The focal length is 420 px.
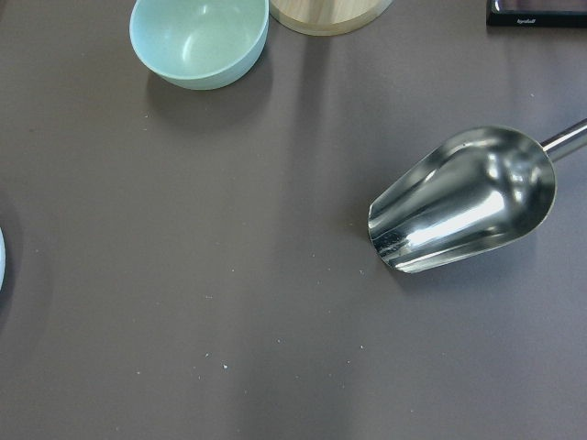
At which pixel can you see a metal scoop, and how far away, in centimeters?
[468,201], 34.7 centimeters

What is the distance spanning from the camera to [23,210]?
1.427 feet

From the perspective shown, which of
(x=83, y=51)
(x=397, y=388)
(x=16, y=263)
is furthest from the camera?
(x=83, y=51)

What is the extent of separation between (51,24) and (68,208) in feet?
0.754

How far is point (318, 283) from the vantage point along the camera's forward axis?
0.375m

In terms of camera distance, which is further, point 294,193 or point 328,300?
point 294,193

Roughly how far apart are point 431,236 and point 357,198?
0.074m

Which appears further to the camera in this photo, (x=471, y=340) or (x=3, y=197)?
(x=3, y=197)

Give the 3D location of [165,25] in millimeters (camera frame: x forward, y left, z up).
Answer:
(437, 133, 200)

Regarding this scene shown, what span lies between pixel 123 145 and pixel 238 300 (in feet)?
0.664

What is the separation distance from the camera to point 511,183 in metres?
0.340

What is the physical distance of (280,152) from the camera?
40.9cm

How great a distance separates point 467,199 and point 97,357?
35.4cm

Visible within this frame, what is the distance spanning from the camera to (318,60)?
428 mm

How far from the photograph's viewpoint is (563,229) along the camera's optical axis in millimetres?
356

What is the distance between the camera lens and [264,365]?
365mm

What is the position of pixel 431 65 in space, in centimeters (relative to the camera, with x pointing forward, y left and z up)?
(40.8, -13.2, 14.8)

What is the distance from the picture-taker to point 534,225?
326 mm
